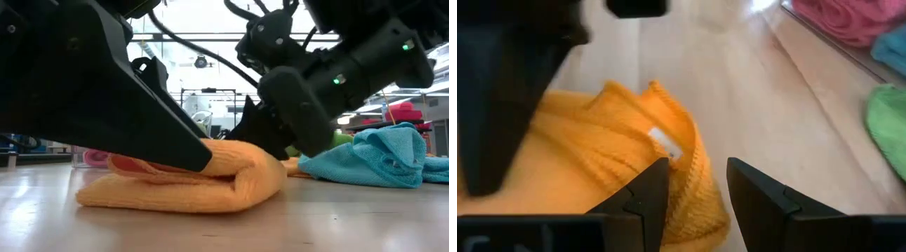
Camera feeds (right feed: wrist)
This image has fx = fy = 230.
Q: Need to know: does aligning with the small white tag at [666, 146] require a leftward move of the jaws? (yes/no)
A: yes
